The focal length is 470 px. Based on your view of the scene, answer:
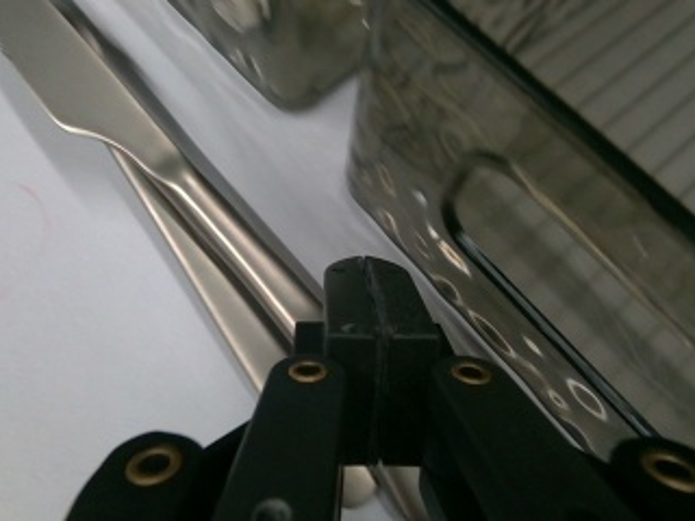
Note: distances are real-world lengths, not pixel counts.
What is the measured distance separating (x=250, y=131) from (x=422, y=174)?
2.63 inches

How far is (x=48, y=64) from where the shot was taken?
123 millimetres

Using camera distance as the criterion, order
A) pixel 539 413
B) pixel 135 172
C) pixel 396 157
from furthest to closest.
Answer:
pixel 135 172, pixel 396 157, pixel 539 413

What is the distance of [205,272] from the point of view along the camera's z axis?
0.128 meters

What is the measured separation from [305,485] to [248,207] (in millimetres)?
99

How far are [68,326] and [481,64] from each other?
0.381 feet

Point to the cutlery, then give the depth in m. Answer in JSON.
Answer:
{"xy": [181, 185], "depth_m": 0.133}

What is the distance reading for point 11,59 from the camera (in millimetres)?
120

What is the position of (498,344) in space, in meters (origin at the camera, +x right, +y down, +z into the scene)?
(0.038, 0.021, 0.123)

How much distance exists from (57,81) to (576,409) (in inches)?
6.10

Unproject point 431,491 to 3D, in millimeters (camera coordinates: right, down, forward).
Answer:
(12, 34, 70)

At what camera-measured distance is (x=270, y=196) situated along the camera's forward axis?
138mm

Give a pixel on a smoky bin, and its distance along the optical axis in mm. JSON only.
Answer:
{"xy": [550, 185], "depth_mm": 73}

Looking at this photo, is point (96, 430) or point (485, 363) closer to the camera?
point (485, 363)

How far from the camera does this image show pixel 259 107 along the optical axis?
148 mm

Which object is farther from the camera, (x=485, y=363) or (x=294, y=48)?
(x=294, y=48)

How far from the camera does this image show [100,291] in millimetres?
124

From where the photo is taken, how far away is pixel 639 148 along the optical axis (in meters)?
0.156

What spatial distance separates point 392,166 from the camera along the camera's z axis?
0.109m
